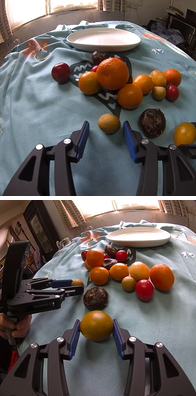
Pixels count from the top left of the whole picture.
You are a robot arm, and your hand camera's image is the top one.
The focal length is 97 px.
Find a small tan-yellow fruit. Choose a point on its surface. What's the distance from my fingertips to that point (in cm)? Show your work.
Where the fingertips would meet: at (105, 123), depth ≈ 13.1 cm
Small tan-yellow fruit: at (109, 125), depth ≈ 11.1 cm
Ahead = object depth - fingertip depth = 11.1 - 13.1 = -2.0 cm
Right of the fingertips ≈ 0.5 cm
Down from the fingertips ≈ -0.2 cm
Total distance = √(ahead² + right² + down²) = √((-2.0)² + 0.5² + (-0.2)²) = 2.1 cm
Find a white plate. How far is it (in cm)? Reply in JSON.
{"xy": [104, 38], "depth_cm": 32.0}
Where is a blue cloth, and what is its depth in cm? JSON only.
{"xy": [31, 108], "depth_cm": 13.7}
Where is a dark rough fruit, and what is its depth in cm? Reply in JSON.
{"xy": [152, 124], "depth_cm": 11.2}
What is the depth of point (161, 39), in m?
0.39
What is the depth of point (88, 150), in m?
0.11
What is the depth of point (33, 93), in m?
0.15
